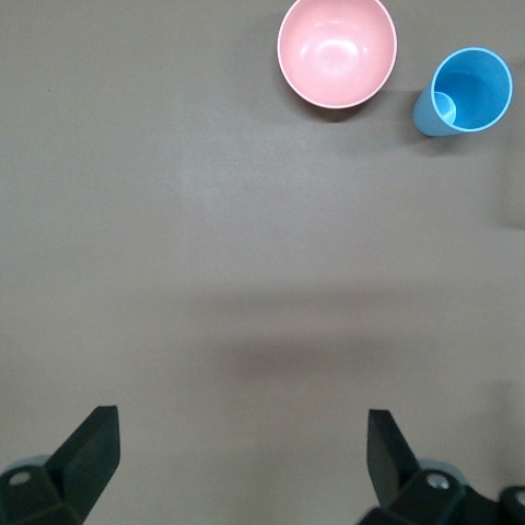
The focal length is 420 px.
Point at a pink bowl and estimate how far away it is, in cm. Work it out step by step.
Location: (337, 49)
Opposite edges: (278, 54), (396, 54)
Span in the image = 396 − 278 = 118 px
Actual span ≈ 13.5 cm
Distance = focal length × actual span ÷ span in the image = 420 × 13.5 ÷ 118 = 48.1 cm
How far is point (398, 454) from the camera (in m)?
0.12
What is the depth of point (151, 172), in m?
0.55
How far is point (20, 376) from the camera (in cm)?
58.2
